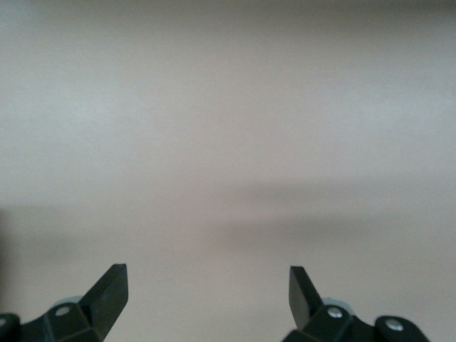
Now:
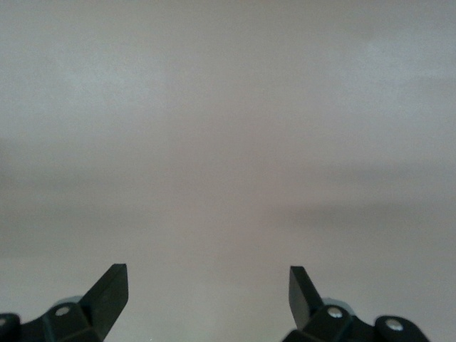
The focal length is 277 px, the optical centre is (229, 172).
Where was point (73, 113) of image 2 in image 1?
[153, 174]
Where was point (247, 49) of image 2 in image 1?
[342, 109]
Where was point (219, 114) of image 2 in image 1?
[313, 173]
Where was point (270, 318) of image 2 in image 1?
out of view
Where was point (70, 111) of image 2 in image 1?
[150, 172]
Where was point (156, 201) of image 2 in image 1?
[242, 268]
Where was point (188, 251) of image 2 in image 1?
[275, 322]
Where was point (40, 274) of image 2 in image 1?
out of view
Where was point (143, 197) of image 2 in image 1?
[228, 265]
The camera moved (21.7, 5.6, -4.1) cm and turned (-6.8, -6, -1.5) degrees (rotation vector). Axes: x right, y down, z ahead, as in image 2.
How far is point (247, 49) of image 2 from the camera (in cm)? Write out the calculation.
Same point in image 1: (342, 109)
Lens distortion: small
With the camera's turn undone = (342, 109) rotated by (6.8, 6, 1.5) degrees = (385, 73)
Parallax in x = 385 - 247 = 138 px
Pixels from centre = 385 - 229 = 156 px
Depth = (focal length * move right - pixels from centre * move ahead) / parallax = (277 * 21.7 - 156 * (-4.1)) / 138 = (6010.9 - (-639.6)) / 138 = 6650.5 / 138 = 48.2 cm
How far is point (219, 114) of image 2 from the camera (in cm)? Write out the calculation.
Same point in image 1: (313, 173)
Lens distortion: small
With the camera's turn undone = (313, 173) rotated by (6.8, 6, 1.5) degrees = (347, 142)
Parallax in x = 347 - 219 = 128 px
Pixels from centre = 347 - 229 = 118 px
Depth = (focal length * move right - pixels from centre * move ahead) / parallax = (277 * 21.7 - 118 * (-4.1)) / 128 = (6010.9 - (-483.8)) / 128 = 6494.7 / 128 = 50.7 cm
